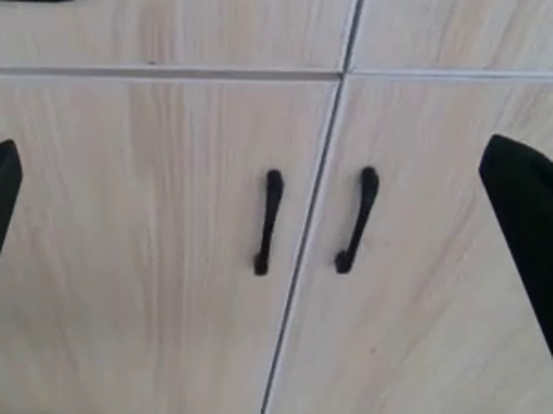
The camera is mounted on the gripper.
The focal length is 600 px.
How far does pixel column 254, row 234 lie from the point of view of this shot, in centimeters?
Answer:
Approximately 57.2 cm.
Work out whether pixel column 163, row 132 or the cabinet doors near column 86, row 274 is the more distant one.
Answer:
The cabinet doors near column 86, row 274.
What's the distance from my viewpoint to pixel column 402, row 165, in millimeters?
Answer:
Approximately 516 mm.
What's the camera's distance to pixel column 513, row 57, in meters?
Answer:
Approximately 0.435 m.
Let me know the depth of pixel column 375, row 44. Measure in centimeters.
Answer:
Approximately 40.6 cm.
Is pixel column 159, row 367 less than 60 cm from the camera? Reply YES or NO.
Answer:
NO.
